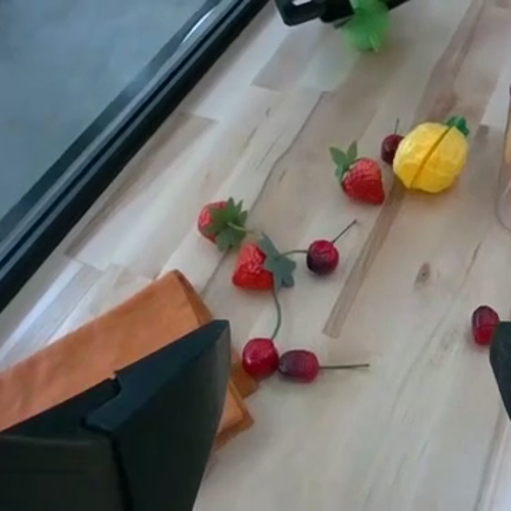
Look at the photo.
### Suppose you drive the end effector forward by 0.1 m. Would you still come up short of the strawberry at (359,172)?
yes

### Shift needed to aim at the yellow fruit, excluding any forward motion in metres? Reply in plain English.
0.068 m to the right and 0.014 m up to line up with the yellow fruit.

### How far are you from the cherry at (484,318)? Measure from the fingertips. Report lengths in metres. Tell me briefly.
Roughly 0.195 m.

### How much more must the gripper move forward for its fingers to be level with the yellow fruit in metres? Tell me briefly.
0.236 m.

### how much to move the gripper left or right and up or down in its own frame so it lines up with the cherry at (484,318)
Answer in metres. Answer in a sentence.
In gripper coordinates, pointing the fingers straight at the cherry at (484,318) calls for a shift of 0.090 m to the right and 0.075 m down.

